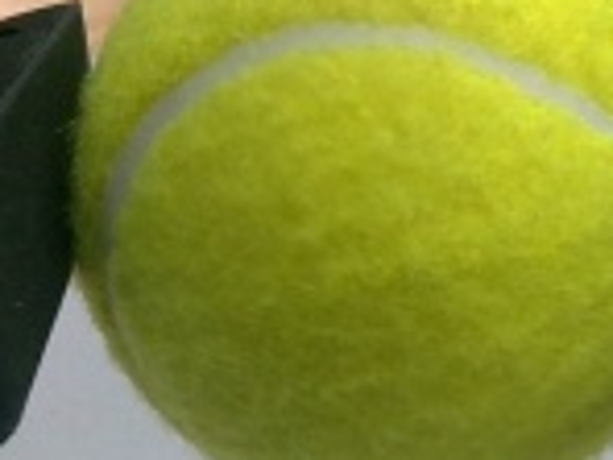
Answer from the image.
how much further back is point [118, 457] compared to point [395, 89]
A) 2.5 inches
B) 7.4 inches
C) 4.3 inches
Answer:
B) 7.4 inches
i need the depth for point [590, 80]
A) 3.3 inches
B) 5.3 inches
Answer:
A) 3.3 inches
Determine the distance from point [68, 171] to point [590, 80].
A) 4.6 inches
B) 19.3 inches
C) 2.2 inches
D) 9.4 inches
Answer:
C) 2.2 inches
